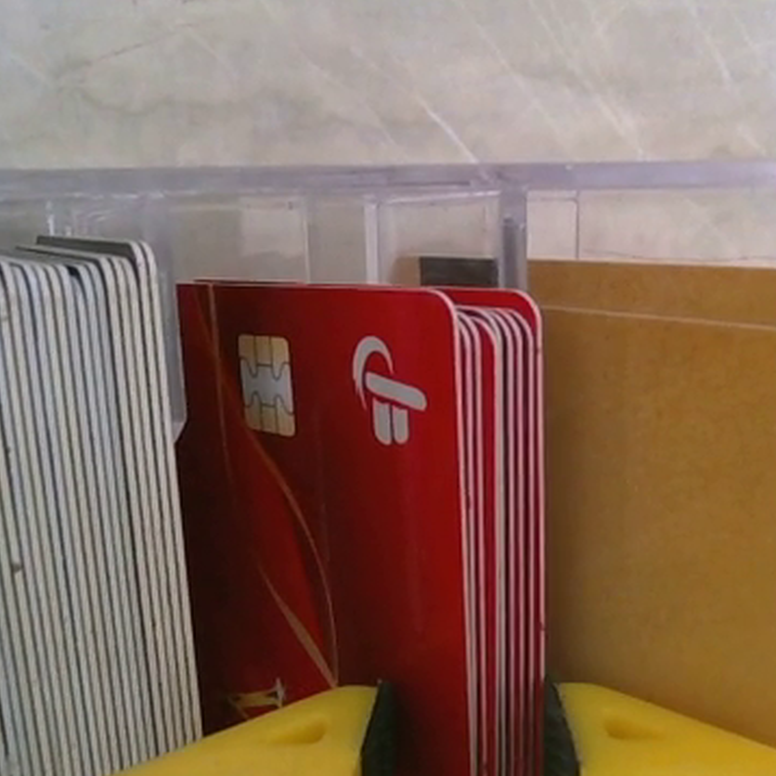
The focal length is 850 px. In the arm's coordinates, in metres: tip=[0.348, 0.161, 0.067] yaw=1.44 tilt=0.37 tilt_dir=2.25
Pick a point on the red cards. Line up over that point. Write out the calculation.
Red cards: pixel (332, 514)
Spot straight below the gripper: (465, 729)
Offset right in the picture ≈ -0.012 m
Offset up in the picture ≈ 0.024 m
Picture right, in the arm's axes = (cos(yaw), sin(yaw)) = (cos(1.44), sin(1.44)) = (0.130, 0.991)
Picture up, in the arm's axes = (-sin(yaw), cos(yaw)) = (-0.991, 0.130)
Move = offset right · picture right + offset up · picture up = -0.012 · (0.130, 0.991) + 0.024 · (-0.991, 0.130) = (-0.025, -0.009) m
New position = tip + move = (0.348, 0.161) + (-0.025, -0.009) = (0.323, 0.152) m
Length of the move = √((-0.025)² + (-0.009)²) = 0.027 m
Already lined up (within 0.02 m)? 0.027 ≥ 0.02, so no
